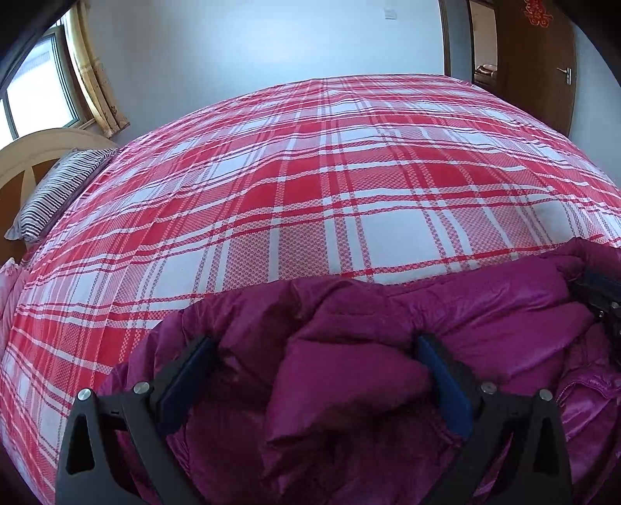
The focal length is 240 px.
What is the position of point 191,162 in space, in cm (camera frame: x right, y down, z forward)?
(-18.1, -15.4, 29.8)

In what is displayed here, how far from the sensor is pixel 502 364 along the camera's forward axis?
0.265 ft

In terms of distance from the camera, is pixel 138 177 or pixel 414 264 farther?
pixel 138 177

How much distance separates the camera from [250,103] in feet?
1.703

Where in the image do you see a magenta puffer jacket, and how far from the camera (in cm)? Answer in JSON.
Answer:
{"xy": [349, 388], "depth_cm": 7.8}

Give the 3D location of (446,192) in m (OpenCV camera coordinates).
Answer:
(0.103, -0.057, 0.156)

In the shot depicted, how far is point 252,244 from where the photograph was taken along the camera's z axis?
15.6cm

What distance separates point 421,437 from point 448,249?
0.104 meters

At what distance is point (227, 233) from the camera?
0.170m

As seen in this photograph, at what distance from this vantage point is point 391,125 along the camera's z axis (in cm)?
25.6

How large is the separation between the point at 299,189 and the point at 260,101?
503 millimetres

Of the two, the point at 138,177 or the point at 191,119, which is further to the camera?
the point at 191,119

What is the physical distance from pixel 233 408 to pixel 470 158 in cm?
28.2

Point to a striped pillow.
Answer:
(58,190)

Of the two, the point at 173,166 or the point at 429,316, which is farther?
the point at 173,166

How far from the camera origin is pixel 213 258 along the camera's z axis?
0.157 m

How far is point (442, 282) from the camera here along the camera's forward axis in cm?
10.9

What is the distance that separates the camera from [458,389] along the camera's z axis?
62mm

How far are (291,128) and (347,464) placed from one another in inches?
14.13
